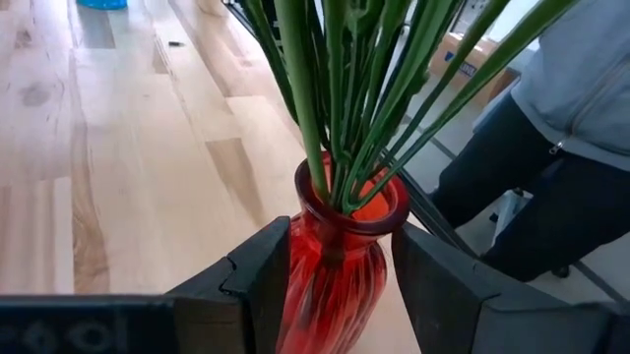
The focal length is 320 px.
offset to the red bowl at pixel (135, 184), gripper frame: red bowl not found
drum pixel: no drum in view
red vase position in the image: (339, 261)
